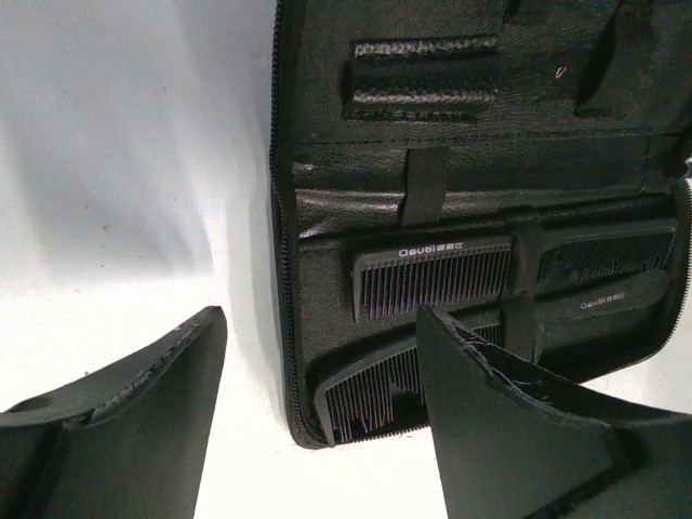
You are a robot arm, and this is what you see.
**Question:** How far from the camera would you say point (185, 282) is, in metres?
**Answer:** approximately 0.159 m

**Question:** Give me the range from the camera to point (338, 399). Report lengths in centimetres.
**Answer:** approximately 19.1 cm

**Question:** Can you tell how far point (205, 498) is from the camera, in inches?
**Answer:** approximately 7.1 in

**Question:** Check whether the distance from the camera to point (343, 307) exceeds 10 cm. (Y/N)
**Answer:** Y

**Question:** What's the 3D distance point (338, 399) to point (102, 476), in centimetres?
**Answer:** approximately 13.2 cm

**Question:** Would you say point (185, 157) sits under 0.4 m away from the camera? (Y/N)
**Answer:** Y

